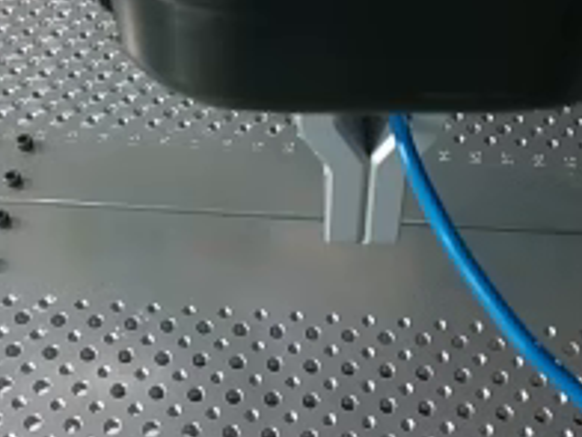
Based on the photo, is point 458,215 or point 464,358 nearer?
point 464,358

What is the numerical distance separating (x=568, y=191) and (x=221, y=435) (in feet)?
0.859

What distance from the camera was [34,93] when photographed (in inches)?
23.58

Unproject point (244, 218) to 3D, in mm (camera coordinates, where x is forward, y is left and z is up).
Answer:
(541, 28, 0)

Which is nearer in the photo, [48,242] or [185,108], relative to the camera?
[48,242]

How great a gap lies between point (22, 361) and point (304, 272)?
16.1cm

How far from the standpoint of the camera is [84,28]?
63.9cm

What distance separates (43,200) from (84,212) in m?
0.028

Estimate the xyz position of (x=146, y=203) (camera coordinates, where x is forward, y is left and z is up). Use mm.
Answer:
(546, 87, 9)

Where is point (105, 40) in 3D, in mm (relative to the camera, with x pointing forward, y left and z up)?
(632, 131, 126)

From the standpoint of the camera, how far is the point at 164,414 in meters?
0.465

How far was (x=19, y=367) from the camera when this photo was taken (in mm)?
479

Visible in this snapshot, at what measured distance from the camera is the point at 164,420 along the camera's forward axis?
18.22 inches

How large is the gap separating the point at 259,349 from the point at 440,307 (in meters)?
0.104

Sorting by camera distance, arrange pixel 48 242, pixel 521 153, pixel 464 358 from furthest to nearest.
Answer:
pixel 521 153
pixel 48 242
pixel 464 358

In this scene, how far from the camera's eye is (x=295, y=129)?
58.5 cm

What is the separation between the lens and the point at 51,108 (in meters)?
0.592

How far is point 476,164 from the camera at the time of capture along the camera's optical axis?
1.870 ft

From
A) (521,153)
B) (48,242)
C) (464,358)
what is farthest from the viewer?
(521,153)

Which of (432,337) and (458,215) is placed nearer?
(432,337)

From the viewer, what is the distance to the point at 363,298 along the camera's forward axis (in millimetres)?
509

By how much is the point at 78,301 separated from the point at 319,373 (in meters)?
0.140

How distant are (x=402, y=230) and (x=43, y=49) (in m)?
0.283
